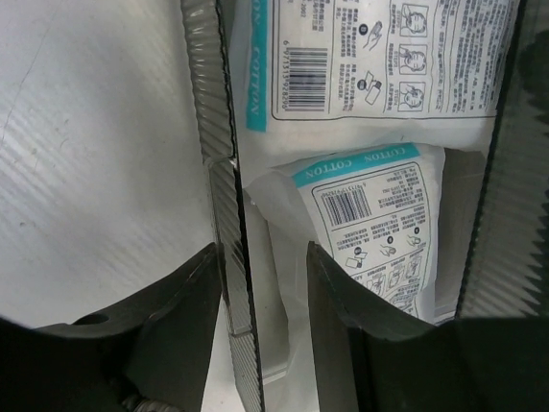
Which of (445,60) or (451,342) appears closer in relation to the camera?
(451,342)

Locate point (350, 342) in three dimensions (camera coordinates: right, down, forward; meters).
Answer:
(0.012, 0.021, 0.058)

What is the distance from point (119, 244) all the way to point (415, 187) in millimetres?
132

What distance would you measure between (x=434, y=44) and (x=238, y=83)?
0.07m

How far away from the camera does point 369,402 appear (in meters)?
0.06

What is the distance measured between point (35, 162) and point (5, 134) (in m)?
0.01

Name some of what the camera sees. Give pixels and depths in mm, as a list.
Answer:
- grey drawer (208, 89): 138 mm

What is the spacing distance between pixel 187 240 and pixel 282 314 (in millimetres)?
67

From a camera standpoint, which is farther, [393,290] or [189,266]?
[393,290]

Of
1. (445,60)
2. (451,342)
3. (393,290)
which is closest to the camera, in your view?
(451,342)

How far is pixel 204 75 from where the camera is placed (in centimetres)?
13.9

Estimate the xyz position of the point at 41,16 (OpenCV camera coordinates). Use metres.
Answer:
(-0.080, -0.065, 0.130)

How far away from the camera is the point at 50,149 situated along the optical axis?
0.475 ft

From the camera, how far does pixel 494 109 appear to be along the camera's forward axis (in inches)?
5.84

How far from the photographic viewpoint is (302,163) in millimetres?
144

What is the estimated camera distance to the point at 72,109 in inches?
5.63

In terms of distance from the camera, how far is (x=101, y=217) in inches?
6.33

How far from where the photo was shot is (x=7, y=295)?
15.7 centimetres
